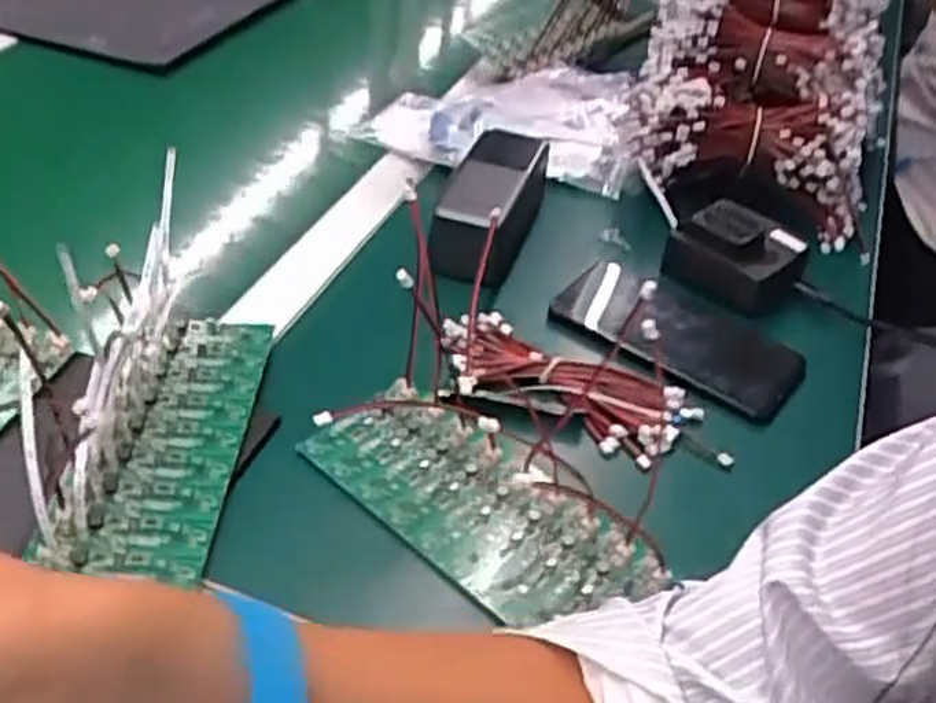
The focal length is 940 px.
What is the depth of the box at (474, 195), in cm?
68.9
